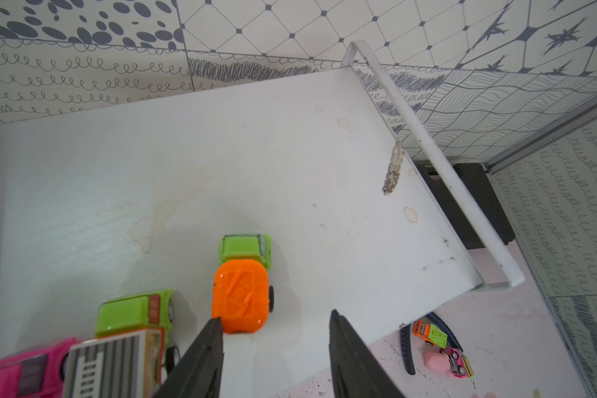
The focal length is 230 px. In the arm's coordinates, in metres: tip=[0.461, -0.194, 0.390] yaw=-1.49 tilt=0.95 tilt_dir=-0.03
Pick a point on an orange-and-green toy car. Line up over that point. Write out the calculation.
Orange-and-green toy car: pixel (243, 285)
Going straight down, the gripper lands at: (267, 329)
Gap right in the image ≈ -0.015 m
Gap up in the image ≈ 0.017 m
Image right, in the arm's axes = (cos(yaw), sin(yaw)) = (cos(-1.49), sin(-1.49)) = (0.081, -0.997)
Image up, in the arm's axes = (-sin(yaw), cos(yaw)) = (0.997, 0.081)
Move = gap right * image right + gap up * image up = -0.015 * (0.081, -0.997) + 0.017 * (0.997, 0.081) = (0.016, 0.016) m
New position = tip + move = (0.461, -0.194) + (0.016, 0.016) = (0.477, -0.178) m
Distance to move = sqrt(0.016^2 + 0.016^2) = 0.023 m
Lined up before moving (within 0.02 m)? 0.023 >= 0.02, so no
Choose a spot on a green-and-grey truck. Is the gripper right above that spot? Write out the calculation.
Green-and-grey truck: pixel (134, 313)
Going straight down, the gripper lands at: (267, 329)
Gap right in the image ≈ -0.060 m
Gap up in the image ≈ 0.007 m
Image right, in the arm's axes = (cos(yaw), sin(yaw)) = (cos(-1.49), sin(-1.49)) = (0.081, -0.997)
Image up, in the arm's axes = (-sin(yaw), cos(yaw)) = (0.997, 0.081)
Move = gap right * image right + gap up * image up = -0.060 * (0.081, -0.997) + 0.007 * (0.997, 0.081) = (0.002, 0.060) m
New position = tip + move = (0.461, -0.194) + (0.002, 0.060) = (0.463, -0.134) m
Distance to move = sqrt(0.002^2 + 0.060^2) = 0.060 m
Lined up (within 0.02 m)? 0.060 >= 0.02, so no
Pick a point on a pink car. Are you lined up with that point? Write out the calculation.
Pink car: pixel (13, 374)
Going straight down, the gripper lands at: (267, 329)
Gap right in the image ≈ -0.098 m
Gap up in the image ≈ -0.013 m
Image right, in the arm's axes = (cos(yaw), sin(yaw)) = (cos(-1.49), sin(-1.49)) = (0.081, -0.997)
Image up, in the arm's axes = (-sin(yaw), cos(yaw)) = (0.997, 0.081)
Move = gap right * image right + gap up * image up = -0.098 * (0.081, -0.997) + (-0.013) * (0.997, 0.081) = (-0.021, 0.097) m
New position = tip + move = (0.461, -0.194) + (-0.021, 0.097) = (0.440, -0.097) m
Distance to move = sqrt((-0.021)^2 + 0.097^2) = 0.099 m
Lined up (within 0.02 m)? 0.099 >= 0.02, so no
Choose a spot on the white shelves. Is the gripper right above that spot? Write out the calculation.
White shelves: pixel (272, 160)
Going straight down, the gripper lands at: (267, 329)
Gap right in the image ≈ 0.001 m
Gap up in the image ≈ 0.103 m
Image right, in the arm's axes = (cos(yaw), sin(yaw)) = (cos(-1.49), sin(-1.49)) = (0.081, -0.997)
Image up, in the arm's axes = (-sin(yaw), cos(yaw)) = (0.997, 0.081)
Move = gap right * image right + gap up * image up = 0.001 * (0.081, -0.997) + 0.103 * (0.997, 0.081) = (0.103, 0.007) m
New position = tip + move = (0.461, -0.194) + (0.103, 0.007) = (0.564, -0.187) m
Distance to move = sqrt(0.103^2 + 0.007^2) = 0.103 m
Lined up (within 0.02 m)? 0.103 >= 0.02, so no
